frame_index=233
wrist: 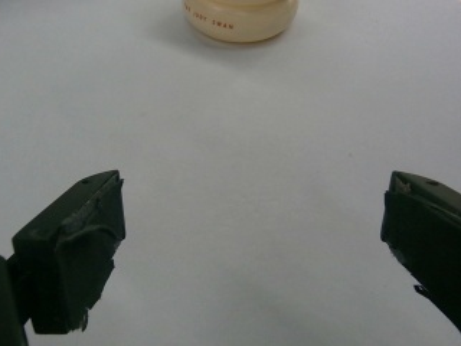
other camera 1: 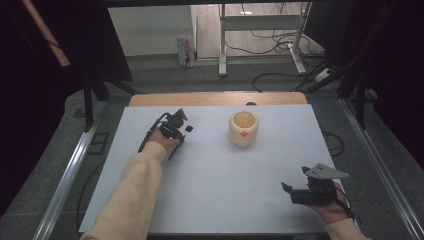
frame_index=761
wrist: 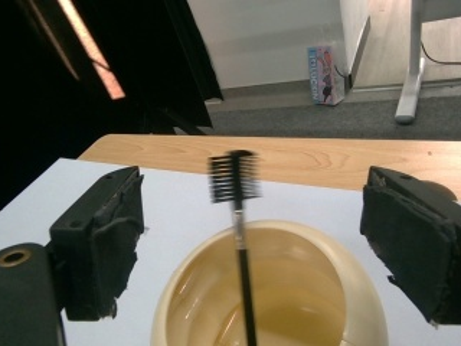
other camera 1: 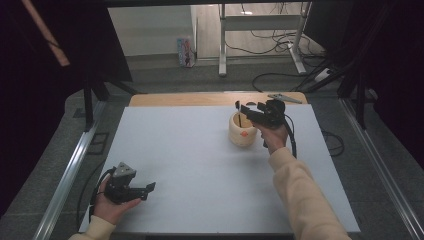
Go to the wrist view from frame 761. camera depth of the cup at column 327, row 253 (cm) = 14
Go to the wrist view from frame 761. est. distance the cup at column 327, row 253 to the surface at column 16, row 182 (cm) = 116
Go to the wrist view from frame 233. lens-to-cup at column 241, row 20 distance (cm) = 25
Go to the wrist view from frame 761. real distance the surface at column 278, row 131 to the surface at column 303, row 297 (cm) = 134
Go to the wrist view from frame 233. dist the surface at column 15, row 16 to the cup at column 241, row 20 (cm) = 21
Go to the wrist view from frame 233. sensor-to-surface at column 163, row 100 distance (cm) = 23
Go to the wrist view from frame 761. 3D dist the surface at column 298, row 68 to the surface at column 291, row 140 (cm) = 125
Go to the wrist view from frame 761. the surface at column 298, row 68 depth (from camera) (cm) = 154
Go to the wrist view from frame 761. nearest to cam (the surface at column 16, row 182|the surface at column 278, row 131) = surface at column 16, row 182
